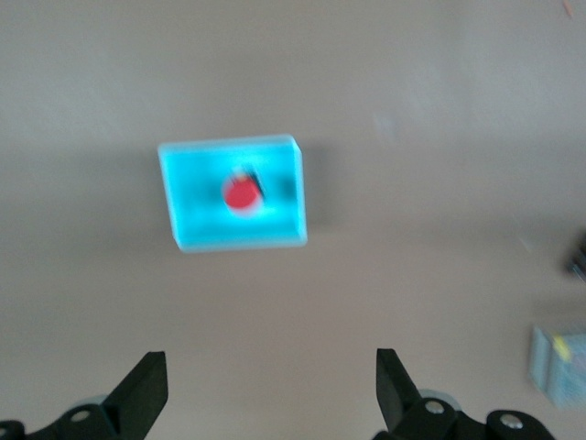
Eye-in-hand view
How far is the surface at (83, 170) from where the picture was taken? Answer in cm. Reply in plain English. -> 44.0 cm.
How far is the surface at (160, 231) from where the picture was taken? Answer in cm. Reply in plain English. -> 46.3 cm.
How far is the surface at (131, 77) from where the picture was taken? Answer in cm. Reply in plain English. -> 41.0 cm.
